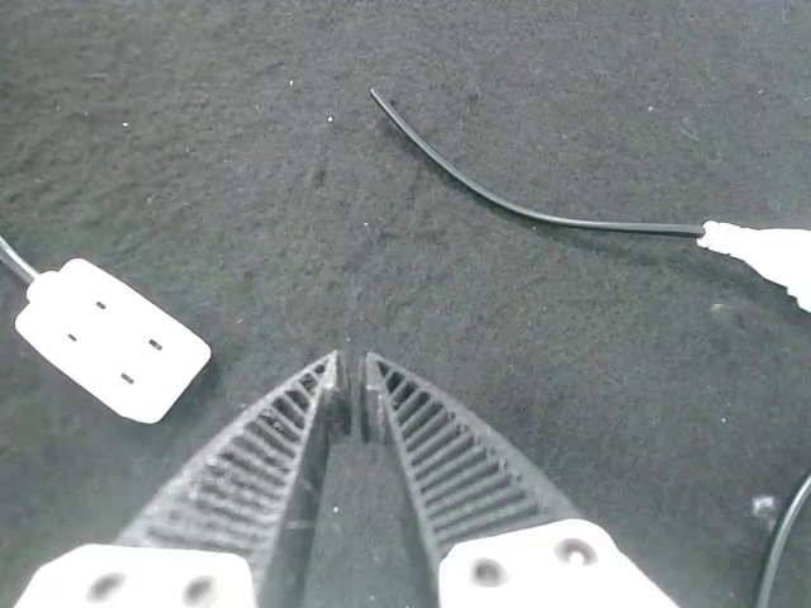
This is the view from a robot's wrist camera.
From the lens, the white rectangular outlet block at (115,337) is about 0.164 meters away.
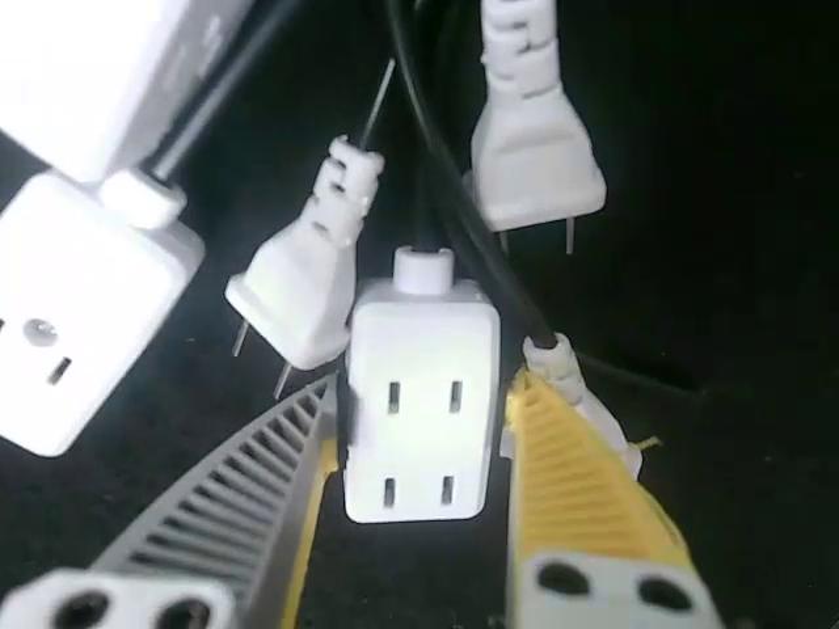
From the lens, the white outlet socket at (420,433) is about 0.123 meters away.
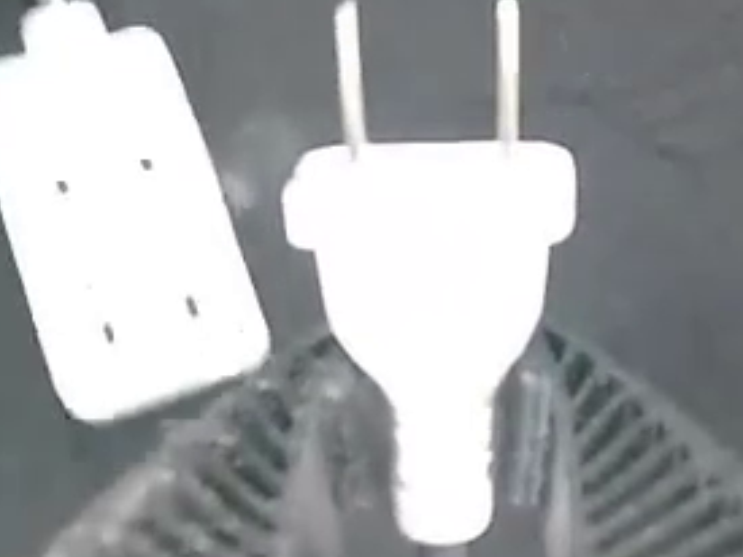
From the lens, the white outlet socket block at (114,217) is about 0.176 meters away.
